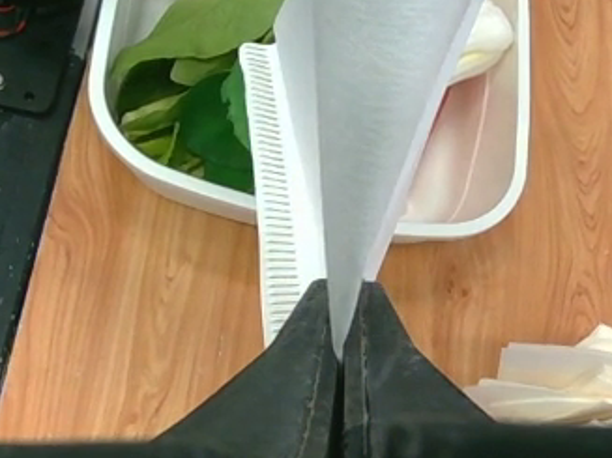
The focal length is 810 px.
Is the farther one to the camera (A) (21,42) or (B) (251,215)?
(A) (21,42)

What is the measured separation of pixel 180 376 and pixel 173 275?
64mm

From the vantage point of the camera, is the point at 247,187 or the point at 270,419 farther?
the point at 247,187

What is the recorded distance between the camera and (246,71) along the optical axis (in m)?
0.185

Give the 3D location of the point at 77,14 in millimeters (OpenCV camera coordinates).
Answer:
(-154, -146, 548)

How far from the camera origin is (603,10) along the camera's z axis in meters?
0.691

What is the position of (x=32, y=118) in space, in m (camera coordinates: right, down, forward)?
(-0.174, -0.071, 0.521)

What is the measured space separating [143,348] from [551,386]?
9.40 inches

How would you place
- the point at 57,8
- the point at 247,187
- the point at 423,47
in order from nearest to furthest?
the point at 423,47
the point at 247,187
the point at 57,8

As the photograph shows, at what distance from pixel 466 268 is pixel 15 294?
11.62 inches

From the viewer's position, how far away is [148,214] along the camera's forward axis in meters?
0.520

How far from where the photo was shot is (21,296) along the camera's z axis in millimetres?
485

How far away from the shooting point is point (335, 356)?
0.349ft

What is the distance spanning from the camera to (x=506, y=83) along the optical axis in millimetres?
547

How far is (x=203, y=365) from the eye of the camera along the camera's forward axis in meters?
0.494

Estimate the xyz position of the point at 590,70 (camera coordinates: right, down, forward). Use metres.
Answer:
(0.240, -0.134, 0.661)

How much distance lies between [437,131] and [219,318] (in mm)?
213

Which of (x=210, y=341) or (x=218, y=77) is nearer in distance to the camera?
(x=218, y=77)

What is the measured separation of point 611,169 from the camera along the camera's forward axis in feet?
2.060

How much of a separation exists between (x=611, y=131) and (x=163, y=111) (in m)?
0.370

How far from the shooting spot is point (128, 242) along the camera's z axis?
51.0 cm

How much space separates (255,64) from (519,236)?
0.434 metres

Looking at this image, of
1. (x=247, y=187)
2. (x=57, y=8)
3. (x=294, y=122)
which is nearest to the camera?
(x=294, y=122)
